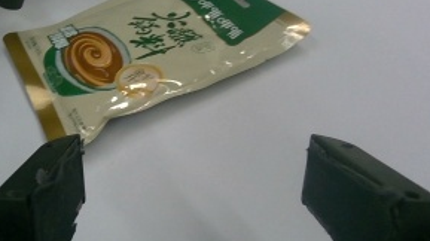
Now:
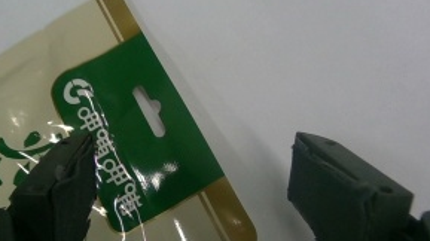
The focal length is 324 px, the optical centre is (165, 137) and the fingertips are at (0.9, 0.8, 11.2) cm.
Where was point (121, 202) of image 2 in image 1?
[231, 33]
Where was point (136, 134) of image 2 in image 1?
[232, 8]
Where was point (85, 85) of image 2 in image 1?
out of view
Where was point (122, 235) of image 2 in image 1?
[234, 45]
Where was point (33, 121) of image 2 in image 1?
[171, 7]
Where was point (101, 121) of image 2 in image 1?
[213, 4]
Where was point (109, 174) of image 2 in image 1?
[221, 24]
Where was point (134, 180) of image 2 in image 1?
[235, 25]
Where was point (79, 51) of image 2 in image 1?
out of view
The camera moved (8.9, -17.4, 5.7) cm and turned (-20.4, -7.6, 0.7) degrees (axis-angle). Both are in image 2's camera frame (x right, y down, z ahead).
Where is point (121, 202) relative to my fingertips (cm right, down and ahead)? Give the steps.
Same point in image 1: (231, 33)
Lens distortion: small
With the camera's turn undone = (231, 33) rotated by (20.4, 7.6, -0.7) degrees = (295, -128)
Parallax in y = -128 - 202 = -330 px
Pixels from centre = -128 - 137 = -265 px
Depth = (focal length * move down - pixels from centre * move ahead) / parallax = (324 * (-17.4) - (-265) * 5.7) / (-330) = (-5637.6 - (-1510.5)) / (-330) = -4127.1 / (-330) = 12.5 cm
Right of the camera = (x - centre x) * depth / focal length = (121 - 165) * 12.5 / 324 = -1.7 cm
Down from the camera = (y - centre y) * depth / focal length = (202 - 137) * 12.5 / 324 = 2.5 cm
From the fingertips = (right, down, depth) - fingertips = (-1.7, 2.5, 12.5) - (0.9, 0.8, 11.2) = (-2.6, 1.7, 1.3) cm
Would closing now pinch that exact spot? no
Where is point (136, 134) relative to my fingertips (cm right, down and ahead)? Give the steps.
Same point in image 1: (232, 8)
Lens distortion: small
With the camera's turn undone = (232, 8) rotated by (20.4, 7.6, -0.7) degrees = (300, -168)
Parallax in y = -168 - 134 = -302 px
Pixels from centre = -168 - 137 = -305 px
Depth = (focal length * move down - pixels from centre * move ahead) / parallax = (324 * (-17.4) - (-305) * 5.7) / (-302) = (-5637.6 - (-1738.5)) / (-302) = -3899.1 / (-302) = 12.9 cm
Right of the camera = (x - centre x) * depth / focal length = (136 - 165) * 12.9 / 324 = -1.2 cm
Down from the camera = (y - centre y) * depth / focal length = (134 - 137) * 12.9 / 324 = -0.1 cm
From the fingertips = (right, down, depth) - fingertips = (-1.2, -0.1, 12.9) - (0.9, 0.8, 11.2) = (-2.1, -0.9, 1.7) cm
Would closing now pinch that exact spot? no
